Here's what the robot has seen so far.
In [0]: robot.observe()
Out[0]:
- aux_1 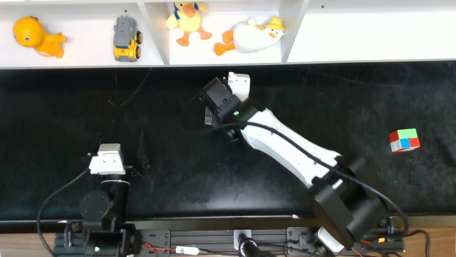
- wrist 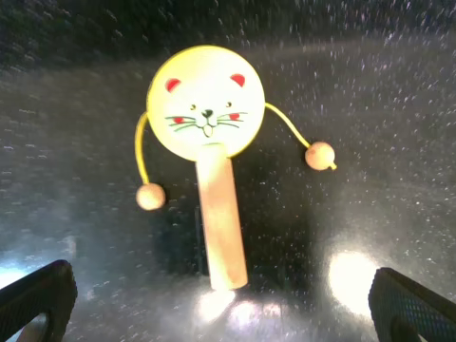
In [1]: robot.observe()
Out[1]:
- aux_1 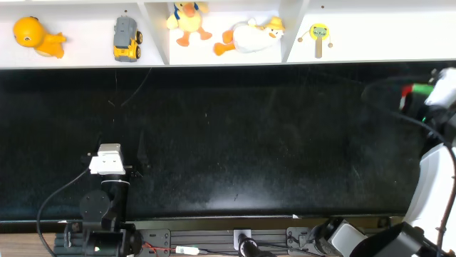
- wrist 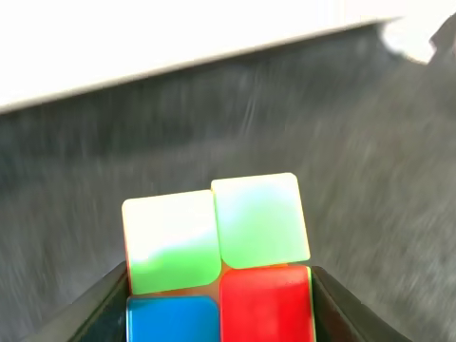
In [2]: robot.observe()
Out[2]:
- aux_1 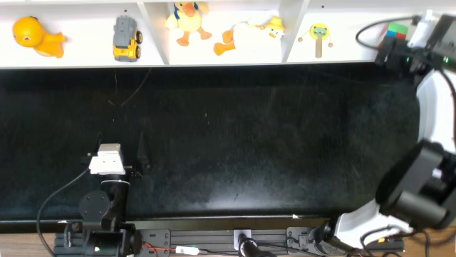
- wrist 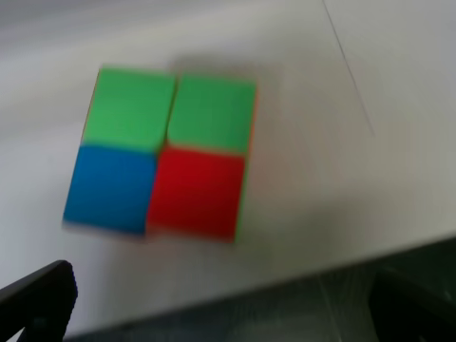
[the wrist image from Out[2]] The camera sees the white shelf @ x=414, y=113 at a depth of 17.1 cm.
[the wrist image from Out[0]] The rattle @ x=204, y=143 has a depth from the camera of 12.0 cm.
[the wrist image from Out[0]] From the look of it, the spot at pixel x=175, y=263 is 14.5 cm from the camera.
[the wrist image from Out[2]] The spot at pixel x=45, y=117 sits 16.3 cm from the camera.
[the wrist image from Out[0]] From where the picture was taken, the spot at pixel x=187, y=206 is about 14.6 cm away.
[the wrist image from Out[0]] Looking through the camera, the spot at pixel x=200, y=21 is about 14.7 cm away.
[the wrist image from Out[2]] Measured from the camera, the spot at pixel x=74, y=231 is 14.9 cm away.
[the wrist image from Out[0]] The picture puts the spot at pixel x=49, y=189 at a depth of 15.0 cm.
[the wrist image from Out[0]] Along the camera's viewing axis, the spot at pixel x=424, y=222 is 14.0 cm out.
